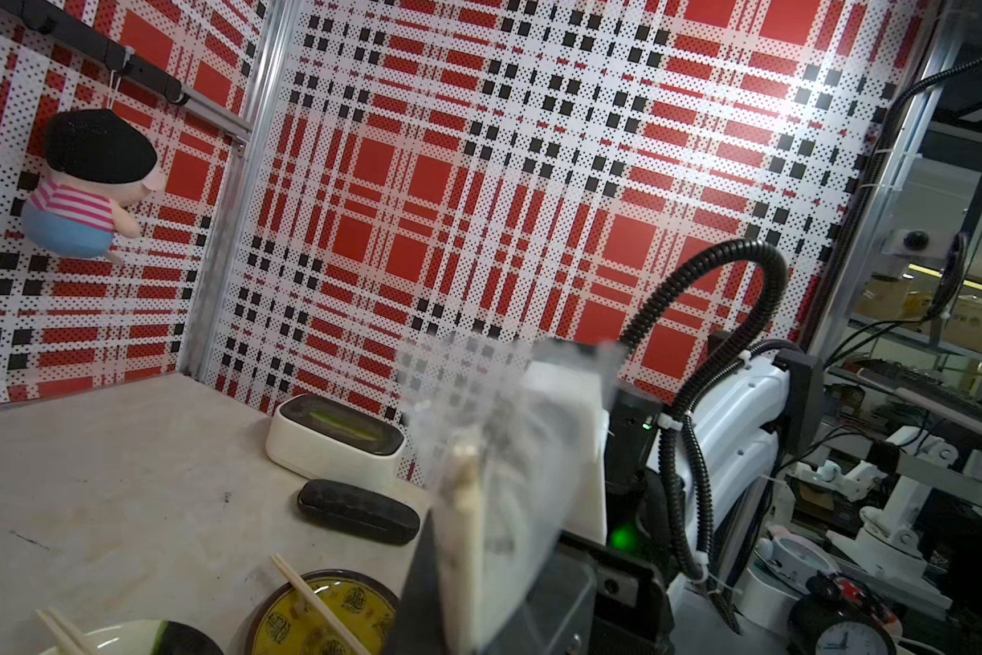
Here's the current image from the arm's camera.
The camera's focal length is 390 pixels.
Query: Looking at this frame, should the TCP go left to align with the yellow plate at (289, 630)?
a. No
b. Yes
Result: b
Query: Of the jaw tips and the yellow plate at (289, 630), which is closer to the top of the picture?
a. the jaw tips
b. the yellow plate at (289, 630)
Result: a
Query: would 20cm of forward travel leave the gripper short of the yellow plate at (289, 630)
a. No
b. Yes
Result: a
